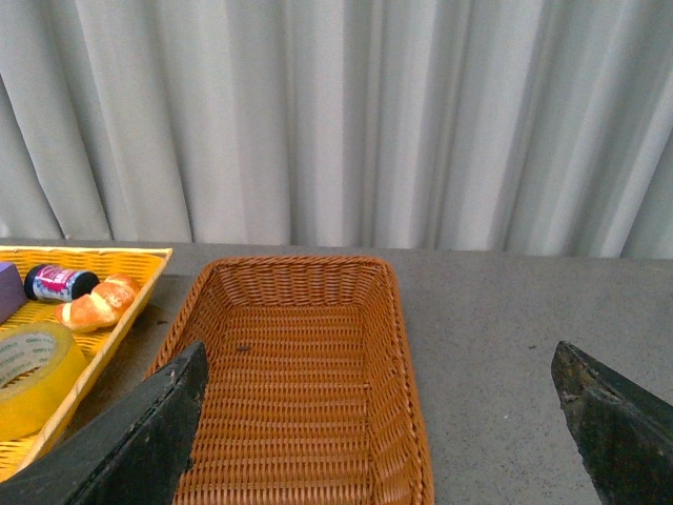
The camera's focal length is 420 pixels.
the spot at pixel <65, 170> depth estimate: 65.1 cm
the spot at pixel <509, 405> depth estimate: 43.1 cm
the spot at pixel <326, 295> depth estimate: 55.6 cm
